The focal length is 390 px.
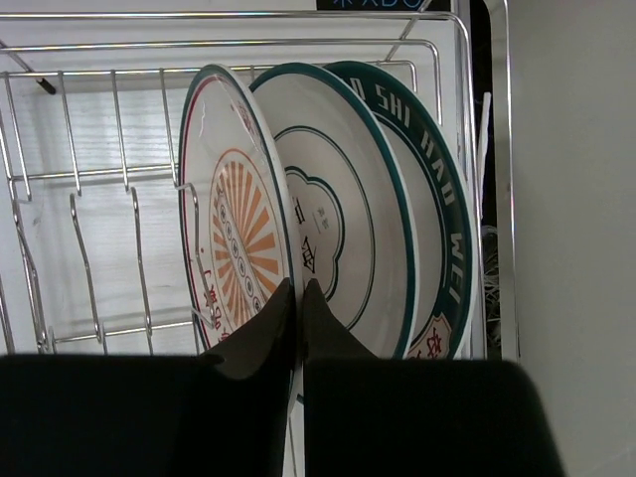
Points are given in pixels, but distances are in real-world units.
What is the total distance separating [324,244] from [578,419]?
283 mm

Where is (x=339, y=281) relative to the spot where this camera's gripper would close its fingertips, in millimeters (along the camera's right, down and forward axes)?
(16, 1, 39)

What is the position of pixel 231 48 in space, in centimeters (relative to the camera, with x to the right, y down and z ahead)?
(-6.3, -14.3, 28.1)

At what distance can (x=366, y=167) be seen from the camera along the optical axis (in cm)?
15.8

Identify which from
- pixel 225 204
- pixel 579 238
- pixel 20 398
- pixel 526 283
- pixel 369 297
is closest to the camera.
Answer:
pixel 20 398

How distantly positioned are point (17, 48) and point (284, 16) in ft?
0.524

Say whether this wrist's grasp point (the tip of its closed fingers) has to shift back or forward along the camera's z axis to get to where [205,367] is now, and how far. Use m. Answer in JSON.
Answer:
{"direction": "back", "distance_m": 0.112}

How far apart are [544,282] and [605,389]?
0.090m

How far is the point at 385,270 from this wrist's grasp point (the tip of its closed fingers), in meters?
0.036

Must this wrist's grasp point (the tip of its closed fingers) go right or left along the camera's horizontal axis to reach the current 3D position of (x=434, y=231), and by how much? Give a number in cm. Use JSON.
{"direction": "right", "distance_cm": 5.5}

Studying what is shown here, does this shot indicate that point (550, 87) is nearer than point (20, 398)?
No

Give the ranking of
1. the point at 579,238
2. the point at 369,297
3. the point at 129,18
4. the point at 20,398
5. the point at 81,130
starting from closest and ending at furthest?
1. the point at 20,398
2. the point at 369,297
3. the point at 129,18
4. the point at 81,130
5. the point at 579,238

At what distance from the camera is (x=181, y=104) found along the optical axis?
0.917ft

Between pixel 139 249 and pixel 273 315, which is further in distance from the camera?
pixel 139 249

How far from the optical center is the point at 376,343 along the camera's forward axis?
165 mm

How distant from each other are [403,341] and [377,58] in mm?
238

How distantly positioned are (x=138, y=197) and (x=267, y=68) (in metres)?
0.134

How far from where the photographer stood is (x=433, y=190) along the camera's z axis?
0.520 feet

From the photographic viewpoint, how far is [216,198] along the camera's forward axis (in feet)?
0.713

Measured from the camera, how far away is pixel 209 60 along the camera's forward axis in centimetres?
28.0

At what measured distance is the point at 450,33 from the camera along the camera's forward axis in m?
0.313

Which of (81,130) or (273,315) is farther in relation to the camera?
(81,130)

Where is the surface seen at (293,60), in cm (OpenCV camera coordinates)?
(-1.8, -13.8, 29.0)

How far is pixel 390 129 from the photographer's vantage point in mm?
174

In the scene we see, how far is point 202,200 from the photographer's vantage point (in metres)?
0.234

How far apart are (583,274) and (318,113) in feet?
0.819

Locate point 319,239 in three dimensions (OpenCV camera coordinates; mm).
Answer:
(1, -2, 198)
